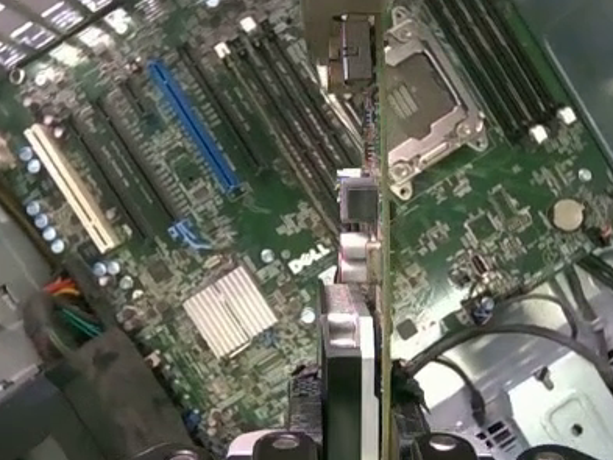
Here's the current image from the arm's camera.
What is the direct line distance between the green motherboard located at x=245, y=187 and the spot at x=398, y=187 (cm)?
9.6
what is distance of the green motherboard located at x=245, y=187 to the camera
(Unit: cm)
38.8
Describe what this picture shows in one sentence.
A gripper holds a circuit board edge-on above a green Dell motherboard inside an open computer case.
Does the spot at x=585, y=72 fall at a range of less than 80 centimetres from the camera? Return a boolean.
true
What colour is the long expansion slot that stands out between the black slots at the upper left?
Blue
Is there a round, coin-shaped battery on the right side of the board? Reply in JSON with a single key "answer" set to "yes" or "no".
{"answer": "yes"}
